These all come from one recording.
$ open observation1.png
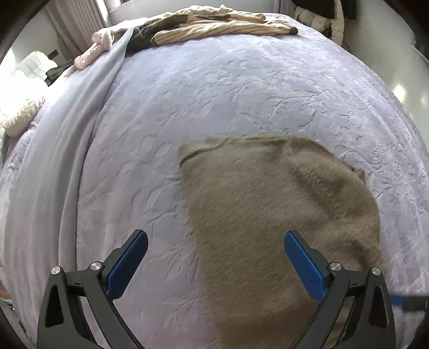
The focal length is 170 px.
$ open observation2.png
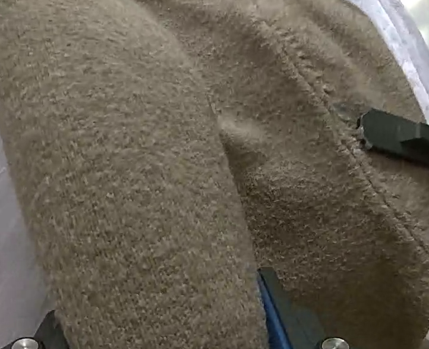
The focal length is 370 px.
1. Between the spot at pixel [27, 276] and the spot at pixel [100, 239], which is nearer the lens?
The spot at pixel [100, 239].
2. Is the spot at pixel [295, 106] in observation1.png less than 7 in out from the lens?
Nope.
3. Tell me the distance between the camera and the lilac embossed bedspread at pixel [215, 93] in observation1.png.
11.5 in.
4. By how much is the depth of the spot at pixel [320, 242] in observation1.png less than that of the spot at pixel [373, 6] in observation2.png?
18.4 in.
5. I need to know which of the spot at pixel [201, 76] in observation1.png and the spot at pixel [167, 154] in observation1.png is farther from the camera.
The spot at pixel [201, 76] in observation1.png.
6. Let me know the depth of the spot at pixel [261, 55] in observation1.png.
13.2 in.
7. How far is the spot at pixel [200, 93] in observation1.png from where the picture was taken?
11.7 in.
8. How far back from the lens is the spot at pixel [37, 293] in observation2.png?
8.7 in.
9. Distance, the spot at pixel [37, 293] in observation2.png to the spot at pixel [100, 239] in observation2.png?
7.2 in.
